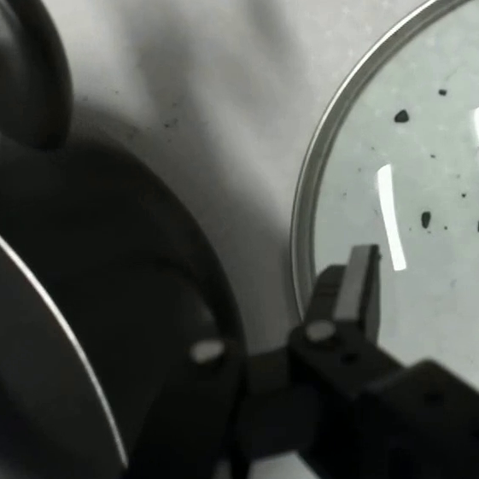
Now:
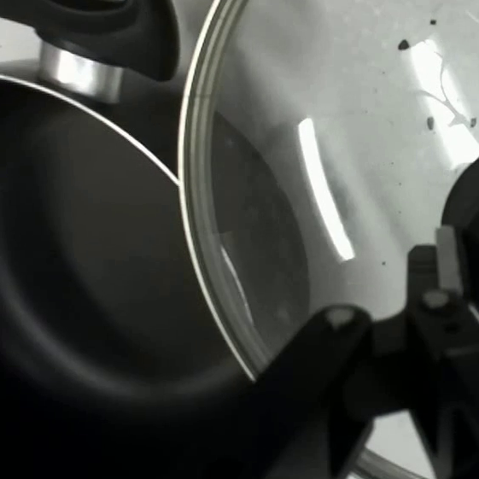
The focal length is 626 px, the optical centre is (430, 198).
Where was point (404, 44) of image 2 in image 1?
[402, 116]
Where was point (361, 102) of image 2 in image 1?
[343, 180]
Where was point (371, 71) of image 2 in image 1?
[359, 143]
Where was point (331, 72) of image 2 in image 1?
[309, 138]
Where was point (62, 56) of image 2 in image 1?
out of view
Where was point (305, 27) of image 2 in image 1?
[281, 79]
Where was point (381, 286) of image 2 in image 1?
hidden
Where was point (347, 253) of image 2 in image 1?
hidden
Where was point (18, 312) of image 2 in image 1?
out of view
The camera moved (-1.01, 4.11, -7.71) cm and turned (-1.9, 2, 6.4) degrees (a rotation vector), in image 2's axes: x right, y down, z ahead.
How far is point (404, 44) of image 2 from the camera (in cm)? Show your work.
In image 1: (402, 116)
Lens distortion: small
Corrected for the turn = (402, 116) rotated by (1.9, -2, -6.4) degrees = (370, 99)
Parallax in y = 99 - 44 = 55 px
Pixels from centre = 99 - 198 = -99 px
Depth = (focal length · move down - pixels from centre · move ahead) / parallax = (626 · 4.11 - (-99) · (-7.71)) / 55 = (2572.86 - 763.29) / 55 = 1809.57 / 55 = 32.9 cm
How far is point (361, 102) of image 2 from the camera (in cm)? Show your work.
In image 1: (343, 180)
Lens distortion: small
Corrected for the turn = (343, 180) rotated by (1.9, -2, -6.4) degrees = (318, 170)
Parallax in y = 170 - 102 = 68 px
Pixels from centre = 170 - 198 = -28 px
Depth = (focal length · move down - pixels from centre · move ahead) / parallax = (626 · 4.11 - (-28) · (-7.71)) / 68 = (2572.86 - 215.88) / 68 = 2356.98 / 68 = 34.7 cm
